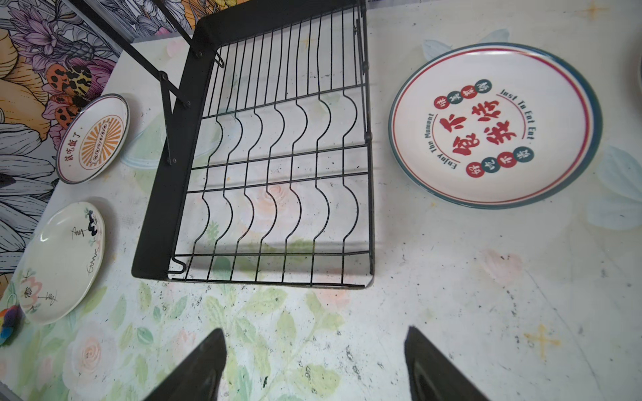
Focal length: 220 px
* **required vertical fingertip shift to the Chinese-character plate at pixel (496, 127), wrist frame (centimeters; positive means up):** 5
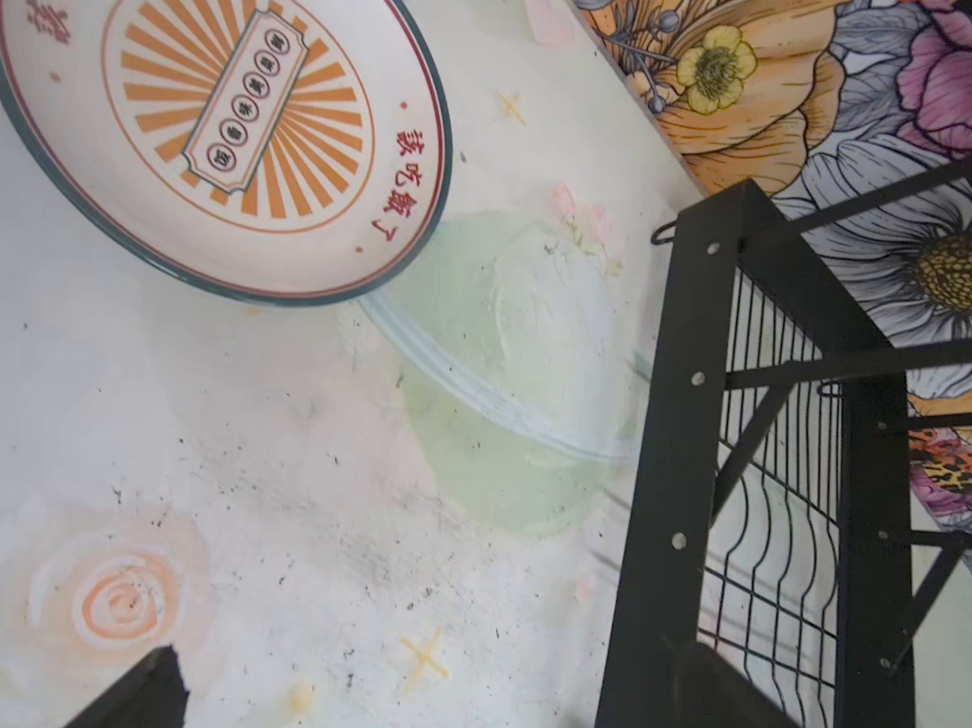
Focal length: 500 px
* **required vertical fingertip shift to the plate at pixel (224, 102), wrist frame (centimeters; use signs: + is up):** 9
